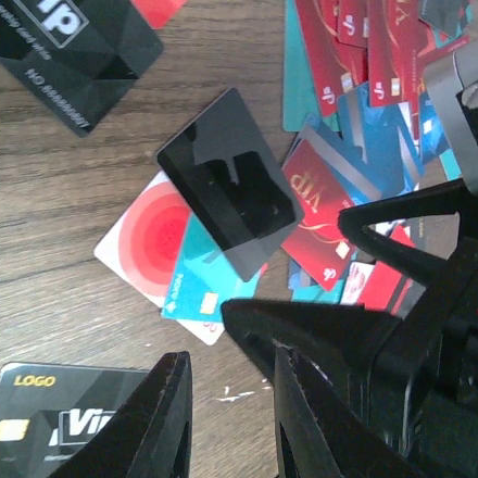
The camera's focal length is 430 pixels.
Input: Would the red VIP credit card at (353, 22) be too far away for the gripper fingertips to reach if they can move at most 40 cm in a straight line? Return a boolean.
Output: False
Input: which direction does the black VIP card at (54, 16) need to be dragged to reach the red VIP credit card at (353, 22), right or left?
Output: Right.
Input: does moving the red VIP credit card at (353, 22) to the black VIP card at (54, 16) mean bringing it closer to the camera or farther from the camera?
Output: Closer.
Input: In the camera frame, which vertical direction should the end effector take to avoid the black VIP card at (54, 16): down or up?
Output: Down.
